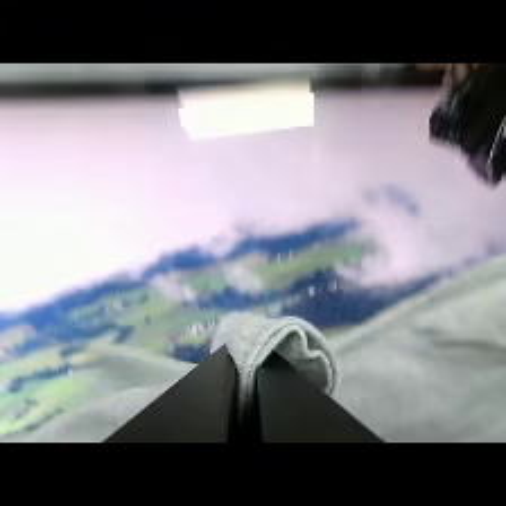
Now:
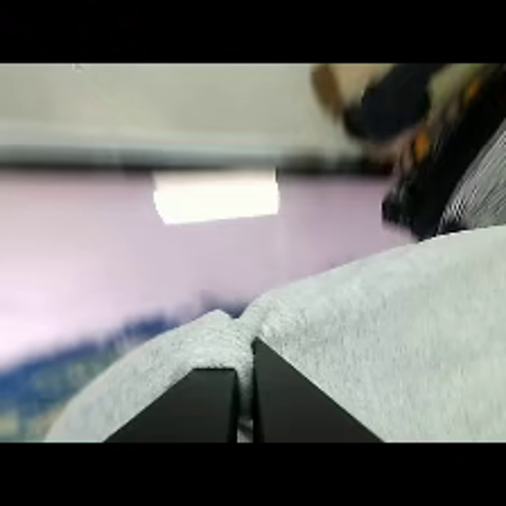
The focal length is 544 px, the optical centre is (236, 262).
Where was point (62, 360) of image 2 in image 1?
[98, 297]
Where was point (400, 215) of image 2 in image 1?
[450, 131]
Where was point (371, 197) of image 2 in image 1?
[417, 108]
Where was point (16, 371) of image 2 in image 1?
[53, 310]
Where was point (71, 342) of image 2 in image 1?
[106, 278]
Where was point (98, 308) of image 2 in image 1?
[131, 242]
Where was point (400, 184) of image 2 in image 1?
[452, 95]
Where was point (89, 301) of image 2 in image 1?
[122, 235]
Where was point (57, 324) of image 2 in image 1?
[90, 260]
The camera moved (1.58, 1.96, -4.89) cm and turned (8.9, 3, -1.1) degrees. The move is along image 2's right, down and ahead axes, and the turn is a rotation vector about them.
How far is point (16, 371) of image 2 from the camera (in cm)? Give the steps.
Same point in image 1: (53, 310)
Lens distortion: small
Without the rotation = (53, 310) rotated by (-8.9, -3, 1.1) degrees = (14, 395)
Disparity in y = 395 - 371 = 24 px
Pixels from centre = 395 - 262 = 133 px
Depth = (focal length · move down - pixels from centre · move ahead) / disparity = (544 · 1.96 - 133 · (-4.89)) / 24 = (1066.24 - (-650.37)) / 24 = 1716.61 / 24 = 71.5 cm
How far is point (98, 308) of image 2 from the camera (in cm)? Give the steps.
Same point in image 1: (131, 242)
Lens distortion: small
Without the rotation = (131, 242) rotated by (-8.9, -3, 1.1) degrees = (100, 325)
Disparity in y = 325 - 308 = 17 px
Pixels from centre = 325 - 262 = 63 px
Depth = (focal length · move down - pixels from centre · move ahead) / disparity = (544 · 1.96 - 63 · (-4.89)) / 17 = (1066.24 - (-308.07)) / 17 = 1374.31 / 17 = 80.8 cm
